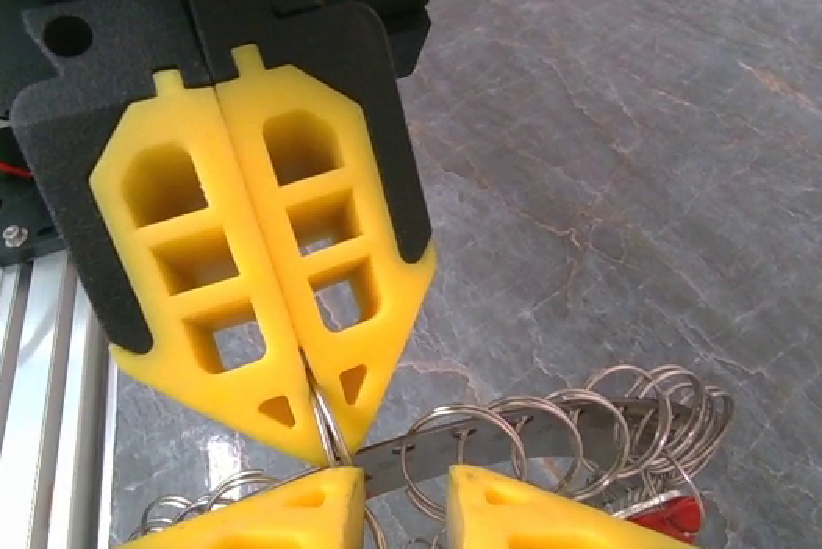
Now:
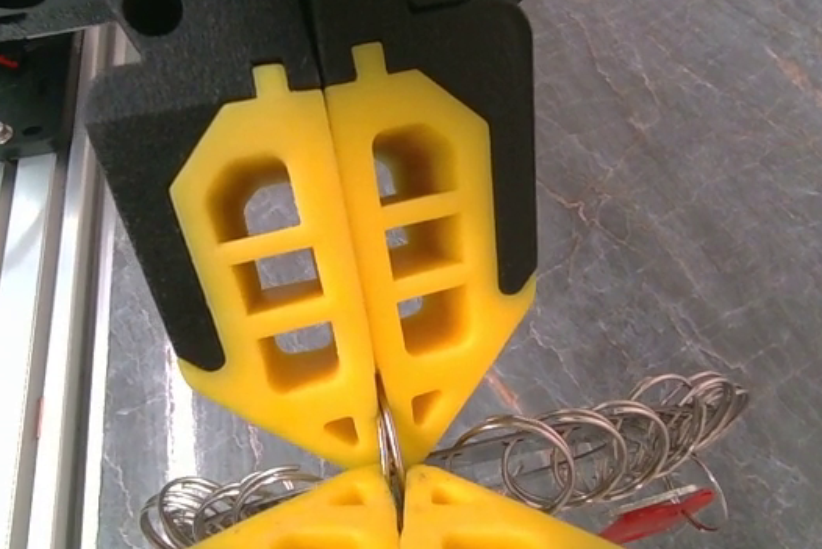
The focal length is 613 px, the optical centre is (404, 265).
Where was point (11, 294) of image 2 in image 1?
[25, 385]
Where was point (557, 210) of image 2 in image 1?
[548, 239]
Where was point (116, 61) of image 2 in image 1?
hidden
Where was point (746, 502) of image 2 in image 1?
[790, 516]
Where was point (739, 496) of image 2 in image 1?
[782, 509]
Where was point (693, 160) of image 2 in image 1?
[680, 174]
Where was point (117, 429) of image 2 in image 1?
[125, 505]
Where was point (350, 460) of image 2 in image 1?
moved
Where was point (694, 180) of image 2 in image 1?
[685, 193]
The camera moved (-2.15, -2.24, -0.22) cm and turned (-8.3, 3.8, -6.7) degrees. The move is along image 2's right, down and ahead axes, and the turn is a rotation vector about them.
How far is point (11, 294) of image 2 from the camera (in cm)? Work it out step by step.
Match in image 1: (25, 385)
Lens distortion: small
Corrected for the turn = (25, 385) rotated by (8.3, -3.8, 6.7) degrees = (-35, 250)
Shift in x = -35 - 11 = -46 px
Pixels from centre = -35 - 404 = -439 px
Depth = (focal length × move right - pixels from centre × move ahead) / shift = (613 × (-2.15) - (-439) × (-0.22)) / (-46) = (-1317.95 - 96.58) / (-46) = -1414.53 / (-46) = 30.8 cm
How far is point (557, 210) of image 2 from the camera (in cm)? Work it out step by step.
Match in image 1: (548, 239)
Lens distortion: small
Corrected for the turn = (548, 239) rotated by (8.3, -3.8, 6.7) degrees = (515, 165)
Shift in y = 165 - 210 = -45 px
Pixels from centre = 165 - 265 = -100 px
Depth = (focal length × move down - pixels from centre × move ahead) / shift = (613 × (-2.24) - (-100) × (-0.22)) / (-45) = (-1373.12 - 22) / (-45) = -1395.12 / (-45) = 31.0 cm
